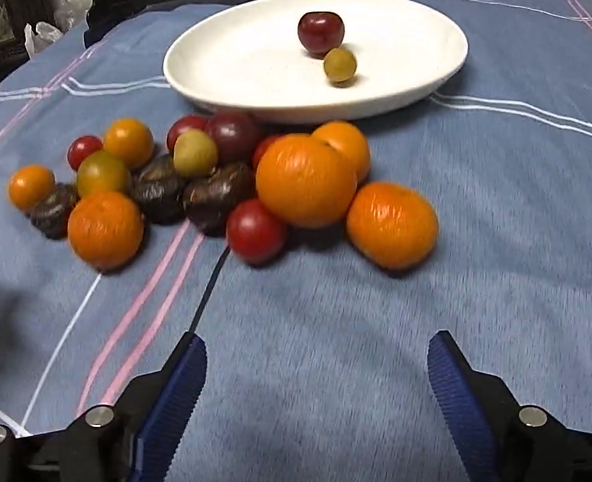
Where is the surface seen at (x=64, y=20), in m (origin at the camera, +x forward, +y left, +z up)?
(1.250, 0.981, 0.907)

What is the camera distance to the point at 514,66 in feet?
0.94

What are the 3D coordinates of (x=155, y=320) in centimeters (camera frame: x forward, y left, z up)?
(18.1, 6.8, -3.9)

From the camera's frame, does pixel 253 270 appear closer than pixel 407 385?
No

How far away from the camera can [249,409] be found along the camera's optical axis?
14.8cm

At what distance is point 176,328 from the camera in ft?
0.58

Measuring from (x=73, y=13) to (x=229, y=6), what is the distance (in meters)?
1.29

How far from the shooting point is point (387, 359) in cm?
15.2

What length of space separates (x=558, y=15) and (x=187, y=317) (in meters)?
0.56

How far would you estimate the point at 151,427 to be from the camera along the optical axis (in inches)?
2.90

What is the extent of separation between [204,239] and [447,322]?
13.1cm

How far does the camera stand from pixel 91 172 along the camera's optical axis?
217 mm

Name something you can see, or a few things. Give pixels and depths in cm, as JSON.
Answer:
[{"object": "white plate", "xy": [227, 70], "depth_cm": 32.3}, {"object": "small yellow-green fruit", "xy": [340, 65], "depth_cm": 26.4}, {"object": "dark red fruit", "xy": [321, 33], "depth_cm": 29.1}]

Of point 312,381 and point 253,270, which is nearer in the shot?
point 312,381

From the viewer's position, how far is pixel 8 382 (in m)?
0.16

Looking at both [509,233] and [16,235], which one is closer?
[509,233]

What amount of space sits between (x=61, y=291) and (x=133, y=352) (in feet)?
0.23

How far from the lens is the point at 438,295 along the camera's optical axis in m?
0.17
